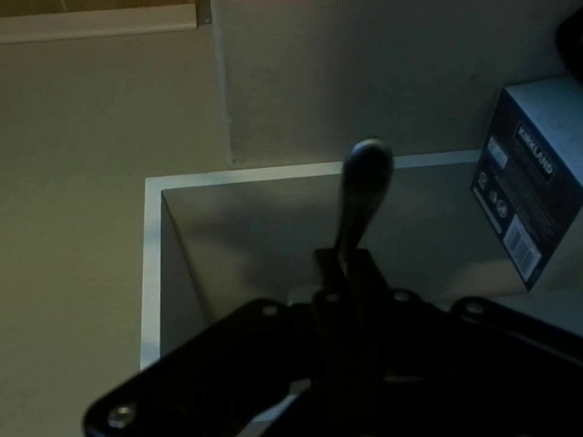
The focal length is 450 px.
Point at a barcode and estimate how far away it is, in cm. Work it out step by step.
Position in the image: (518, 243)
Edge pixels: (508, 227), (533, 270)
Apparent size = √((533 − 508)² + (270 − 227)²) = 50 px
True size ≈ 3.8 cm
Depth = focal length × true size ÷ apparent size = 450 × 3.8 ÷ 50 = 34.2 cm
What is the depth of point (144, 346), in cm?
30.1
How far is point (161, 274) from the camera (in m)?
0.337
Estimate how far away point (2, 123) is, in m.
0.902
